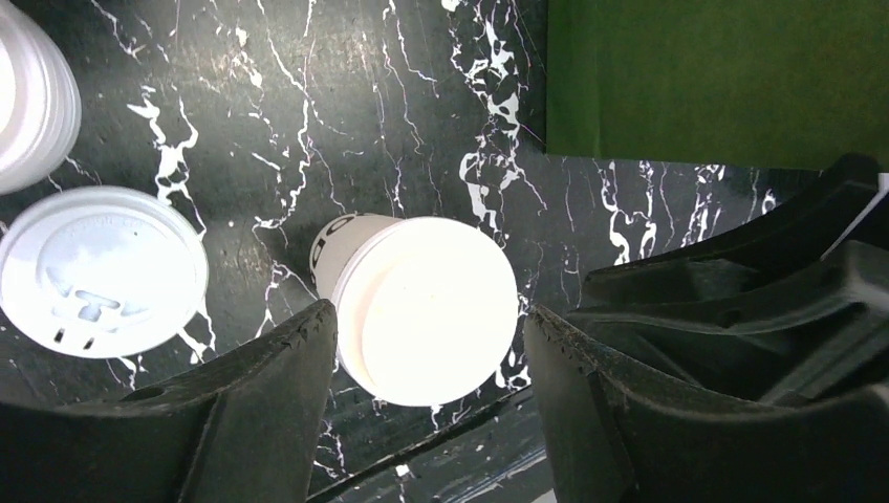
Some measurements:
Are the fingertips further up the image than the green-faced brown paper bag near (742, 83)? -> no
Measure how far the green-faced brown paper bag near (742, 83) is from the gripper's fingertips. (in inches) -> 7.7 inches
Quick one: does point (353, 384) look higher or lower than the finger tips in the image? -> lower
